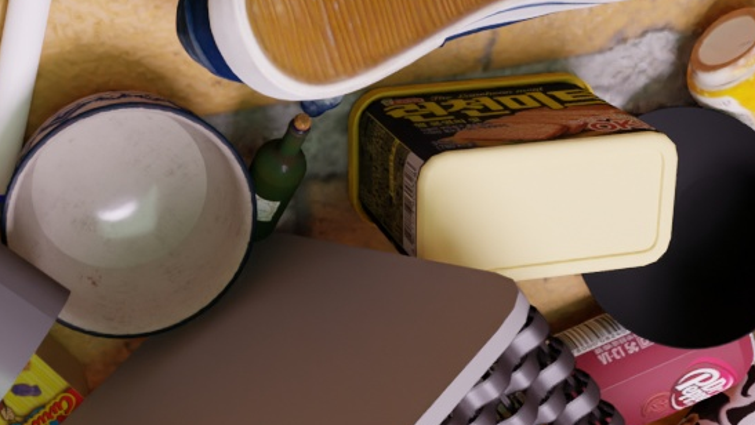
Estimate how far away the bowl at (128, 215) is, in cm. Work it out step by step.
Endpoints: (1, 216), (254, 216)
Real size ≈ 11.9 cm
Size in pixels = 254 − 1 = 253 px
Focal length ≈ 1270 px
Distance from the camera = focal length × real size ÷ size in pixels = 1270 × 11.9 ÷ 253 = 59.7 cm
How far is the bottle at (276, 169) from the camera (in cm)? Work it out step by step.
Endpoints: (311, 120), (254, 236)
Real size ≈ 6.1 cm
Size in pixels = √((311 − 254)² + (236 − 120)²) = 129 px
Distance from the camera = focal length × real size ÷ size in pixels = 1270 × 6.1 ÷ 129 = 60.1 cm
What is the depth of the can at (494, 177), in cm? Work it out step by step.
Endpoints: (349, 191), (677, 162)
Real size ≈ 15.9 cm
Size in pixels = √((677 − 349)² + (191 − 162)²) = 329 px
Distance from the camera = focal length × real size ÷ size in pixels = 1270 × 15.9 ÷ 329 = 61.4 cm
